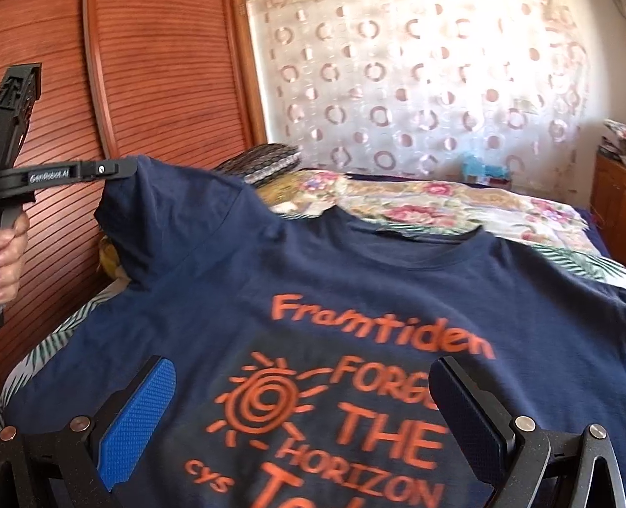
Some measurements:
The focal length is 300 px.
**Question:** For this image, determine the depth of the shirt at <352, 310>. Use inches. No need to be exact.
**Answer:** 11 in or so.

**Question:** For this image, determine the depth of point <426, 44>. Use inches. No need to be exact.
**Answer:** 59 in or so.

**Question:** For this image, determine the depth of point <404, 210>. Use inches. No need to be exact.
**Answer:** 45 in or so.

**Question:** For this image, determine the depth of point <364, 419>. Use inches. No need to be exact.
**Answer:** 7 in or so.

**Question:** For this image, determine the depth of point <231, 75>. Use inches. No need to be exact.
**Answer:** 47 in or so.

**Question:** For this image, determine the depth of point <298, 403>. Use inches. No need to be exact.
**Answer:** 8 in or so.

